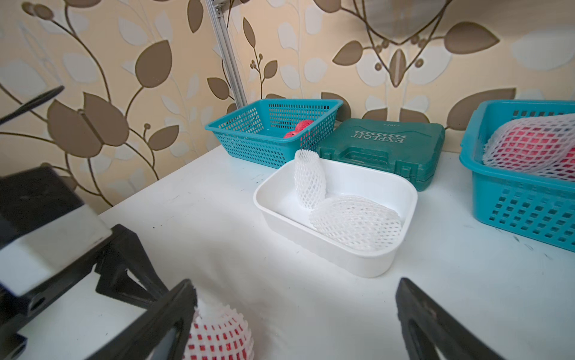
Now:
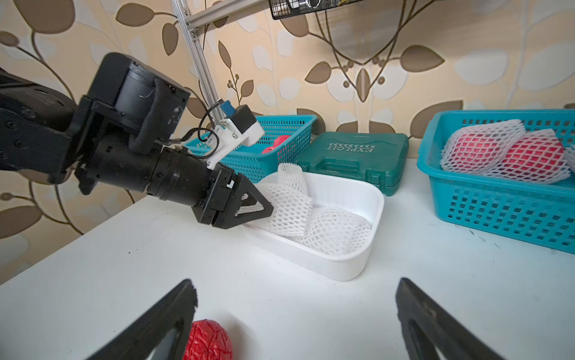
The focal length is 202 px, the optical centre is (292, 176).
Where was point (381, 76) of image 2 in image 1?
[419, 58]
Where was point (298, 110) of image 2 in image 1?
[323, 94]
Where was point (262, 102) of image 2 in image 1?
[285, 84]
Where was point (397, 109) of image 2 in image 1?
[434, 96]
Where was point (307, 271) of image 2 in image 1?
[327, 263]
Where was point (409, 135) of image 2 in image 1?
[445, 126]
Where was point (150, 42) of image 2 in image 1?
[175, 18]
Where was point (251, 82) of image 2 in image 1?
[274, 62]
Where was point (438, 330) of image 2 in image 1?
on the gripper
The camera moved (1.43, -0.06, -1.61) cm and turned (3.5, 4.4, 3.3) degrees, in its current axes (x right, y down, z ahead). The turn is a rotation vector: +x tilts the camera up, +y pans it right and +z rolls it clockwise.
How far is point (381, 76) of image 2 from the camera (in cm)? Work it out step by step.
In image 1: (419, 58)
Lens distortion: small, but non-square pixels can throw off triangulation
Depth by eye ≈ 49.1 cm
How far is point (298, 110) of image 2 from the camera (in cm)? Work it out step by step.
In image 1: (323, 94)
Lens distortion: small
Corrected for the turn = (323, 94) rotated by (-3.5, -4.4, -3.3) degrees = (303, 107)
Parallax in x = 303 − 298 = 5 px, too small to triangulate
Depth by eye ≈ 65.7 cm
